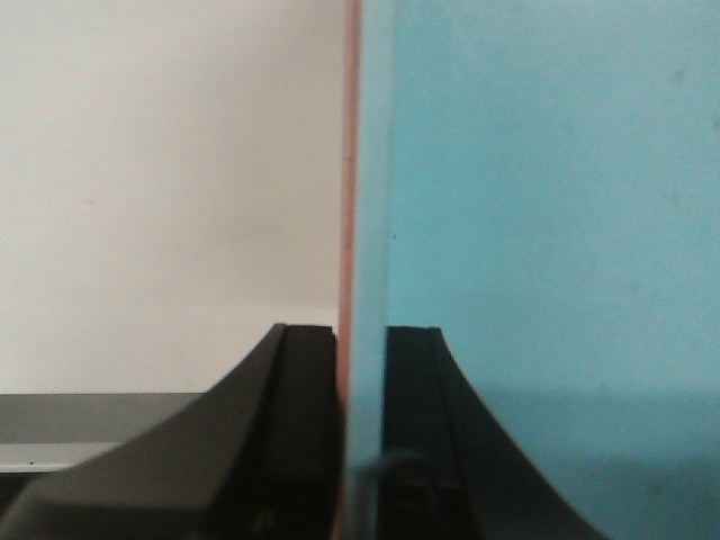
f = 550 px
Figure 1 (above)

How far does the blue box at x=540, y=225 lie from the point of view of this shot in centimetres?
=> 18.7cm
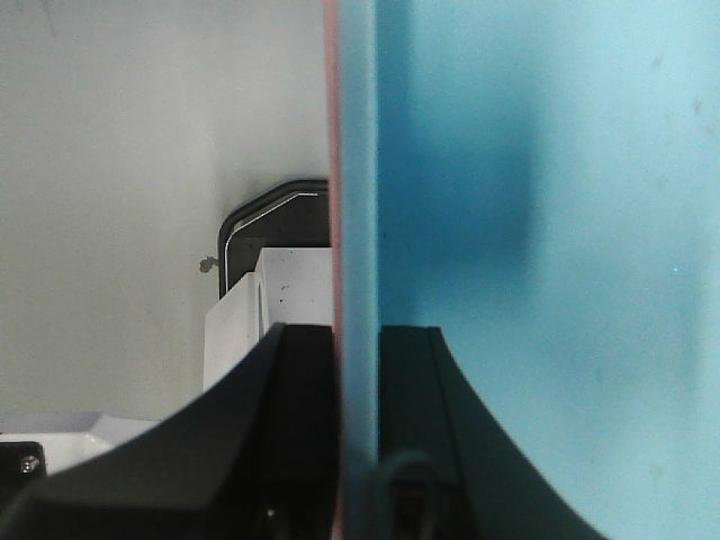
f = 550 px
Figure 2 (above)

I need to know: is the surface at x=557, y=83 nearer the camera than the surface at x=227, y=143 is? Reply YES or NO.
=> YES
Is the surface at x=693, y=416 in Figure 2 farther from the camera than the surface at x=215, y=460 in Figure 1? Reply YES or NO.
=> YES
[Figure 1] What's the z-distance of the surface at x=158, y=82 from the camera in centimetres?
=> 23.4cm
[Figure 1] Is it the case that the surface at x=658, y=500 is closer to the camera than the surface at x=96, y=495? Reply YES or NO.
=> NO
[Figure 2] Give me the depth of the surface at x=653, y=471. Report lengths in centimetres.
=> 18.3cm
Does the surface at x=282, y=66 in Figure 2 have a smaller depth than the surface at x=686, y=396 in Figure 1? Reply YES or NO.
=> NO
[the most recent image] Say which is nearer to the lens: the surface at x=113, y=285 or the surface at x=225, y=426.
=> the surface at x=225, y=426
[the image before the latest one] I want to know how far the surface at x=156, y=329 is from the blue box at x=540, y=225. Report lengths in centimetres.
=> 16.9cm
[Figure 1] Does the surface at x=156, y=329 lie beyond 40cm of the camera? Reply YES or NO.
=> NO
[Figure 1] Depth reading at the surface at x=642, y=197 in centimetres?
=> 18.1cm
